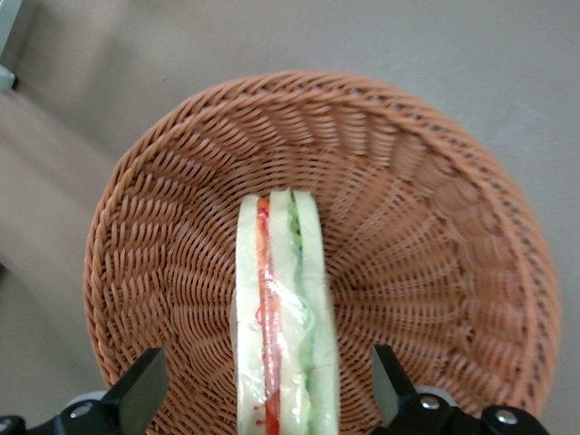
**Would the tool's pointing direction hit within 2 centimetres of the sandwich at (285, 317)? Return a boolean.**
true

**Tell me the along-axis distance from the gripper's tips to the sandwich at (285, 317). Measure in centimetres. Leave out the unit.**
1.4

